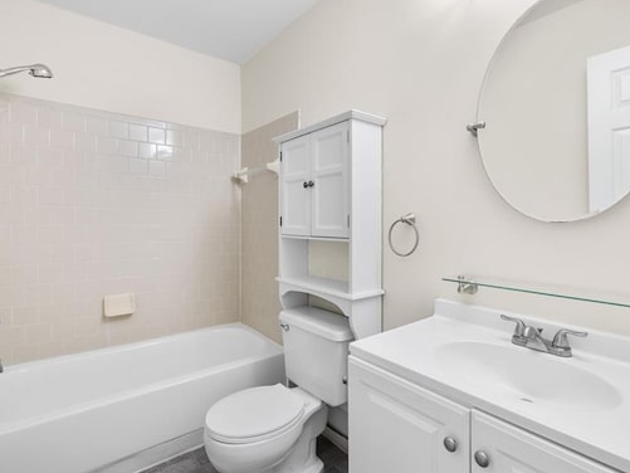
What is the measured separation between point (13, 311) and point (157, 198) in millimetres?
1060

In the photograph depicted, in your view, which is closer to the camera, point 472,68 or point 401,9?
point 472,68

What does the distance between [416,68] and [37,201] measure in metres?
2.33

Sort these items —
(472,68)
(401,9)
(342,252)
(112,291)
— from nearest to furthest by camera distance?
(472,68)
(401,9)
(342,252)
(112,291)

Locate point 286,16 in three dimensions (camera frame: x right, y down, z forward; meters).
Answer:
(-0.18, -1.43, 2.18)

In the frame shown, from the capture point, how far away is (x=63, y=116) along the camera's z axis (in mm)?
2215

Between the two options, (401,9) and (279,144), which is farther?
(279,144)

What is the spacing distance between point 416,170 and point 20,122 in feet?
7.63

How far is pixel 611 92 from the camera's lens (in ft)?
3.08

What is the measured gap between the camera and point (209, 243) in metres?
2.79

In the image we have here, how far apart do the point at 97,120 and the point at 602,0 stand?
2.67 m

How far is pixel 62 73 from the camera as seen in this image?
2.19 metres

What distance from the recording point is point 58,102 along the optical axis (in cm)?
219

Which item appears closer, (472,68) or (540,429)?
(540,429)

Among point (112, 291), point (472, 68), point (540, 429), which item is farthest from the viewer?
point (112, 291)

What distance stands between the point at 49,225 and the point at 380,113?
213 centimetres

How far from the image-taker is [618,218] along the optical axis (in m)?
0.95

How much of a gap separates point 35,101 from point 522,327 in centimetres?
283

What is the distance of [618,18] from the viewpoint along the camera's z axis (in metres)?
0.92

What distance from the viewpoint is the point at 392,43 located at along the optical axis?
158 centimetres

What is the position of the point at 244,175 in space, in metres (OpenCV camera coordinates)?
(-0.57, -0.50, 2.79)

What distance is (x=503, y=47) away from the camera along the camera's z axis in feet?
3.84

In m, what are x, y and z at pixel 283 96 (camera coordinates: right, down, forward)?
(-0.21, -0.99, 2.37)
